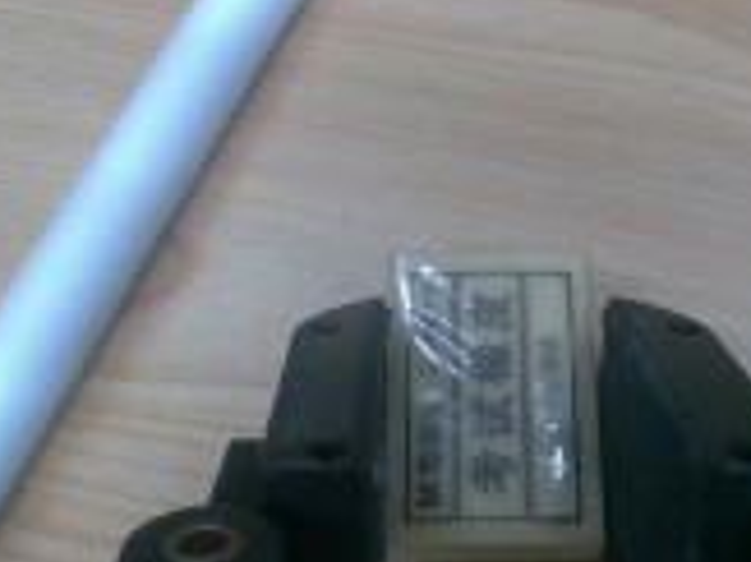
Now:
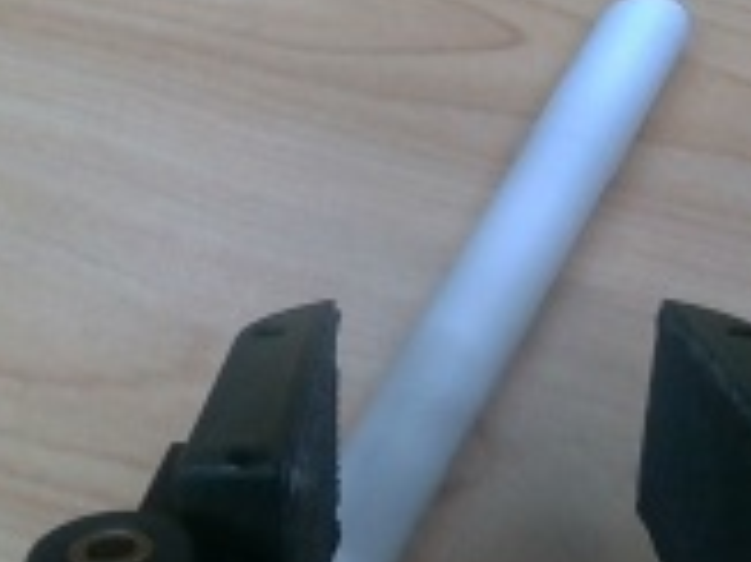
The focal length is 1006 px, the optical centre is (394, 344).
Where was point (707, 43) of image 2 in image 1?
out of view
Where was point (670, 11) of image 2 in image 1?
out of view
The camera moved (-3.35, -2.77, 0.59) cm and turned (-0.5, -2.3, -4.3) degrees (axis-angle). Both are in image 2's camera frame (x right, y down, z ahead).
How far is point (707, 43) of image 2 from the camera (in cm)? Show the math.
Same point in image 1: out of view, so can't triangulate
Estimated depth ≈ 14.8 cm
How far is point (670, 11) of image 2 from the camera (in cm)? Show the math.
Same point in image 1: out of view, so can't triangulate
Estimated depth ≈ 13.8 cm
